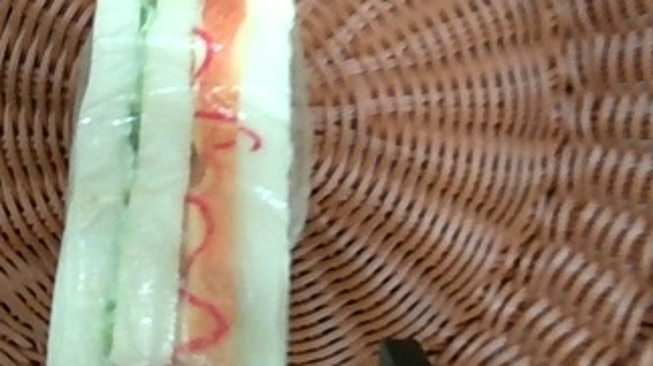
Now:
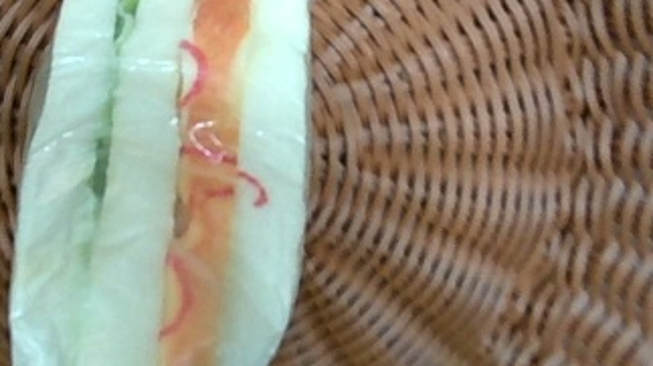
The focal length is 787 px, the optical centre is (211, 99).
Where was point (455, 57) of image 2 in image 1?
[454, 36]
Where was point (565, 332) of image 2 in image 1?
[547, 282]
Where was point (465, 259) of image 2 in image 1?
[461, 216]
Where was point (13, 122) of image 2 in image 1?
[62, 91]
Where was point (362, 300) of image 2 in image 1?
[369, 251]
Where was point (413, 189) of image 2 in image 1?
[415, 152]
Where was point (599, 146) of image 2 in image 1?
[580, 117]
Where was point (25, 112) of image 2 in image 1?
[73, 82]
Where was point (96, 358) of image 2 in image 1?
[157, 269]
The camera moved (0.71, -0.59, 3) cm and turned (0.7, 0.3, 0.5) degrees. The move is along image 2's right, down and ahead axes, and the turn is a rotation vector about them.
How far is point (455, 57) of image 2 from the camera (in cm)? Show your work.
Same point in image 1: (454, 36)
Lens distortion: small
Corrected for the turn = (454, 36) rotated by (-0.7, -0.3, -0.5) degrees = (449, 44)
Parallax in y = 44 - 57 = -13 px
Pixels from centre = 44 - 99 = -55 px
Depth = (focal length * move down - pixels from centre * move ahead) / parallax = (787 * (-0.59) - (-55) * 3) / (-13) = (-464.33 - (-165)) / (-13) = -299.33 / (-13) = 23.0 cm
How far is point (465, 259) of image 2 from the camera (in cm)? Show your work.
Same point in image 1: (461, 216)
Lens distortion: small
Corrected for the turn = (461, 216) rotated by (-0.7, -0.3, -0.5) degrees = (458, 223)
Parallax in y = 223 - 259 = -36 px
Pixels from centre = 223 - 99 = 124 px
Depth = (focal length * move down - pixels from centre * move ahead) / parallax = (787 * (-0.59) - 124 * 3) / (-36) = (-464.33 - 372) / (-36) = -836.33 / (-36) = 23.2 cm
